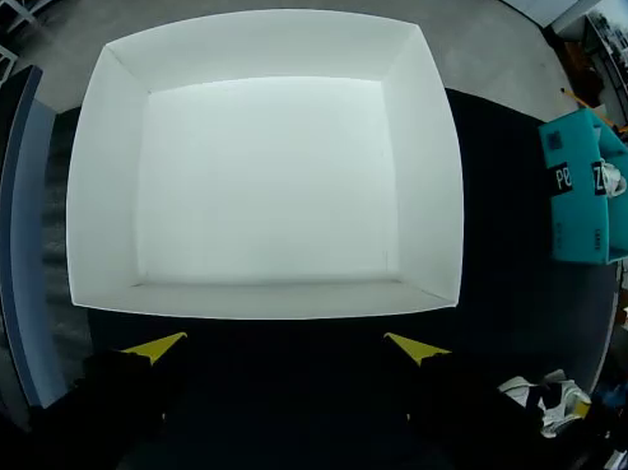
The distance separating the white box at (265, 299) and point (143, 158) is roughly 274 millimetres.
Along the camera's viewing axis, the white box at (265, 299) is 261 millimetres out.
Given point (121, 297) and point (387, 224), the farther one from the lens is point (387, 224).
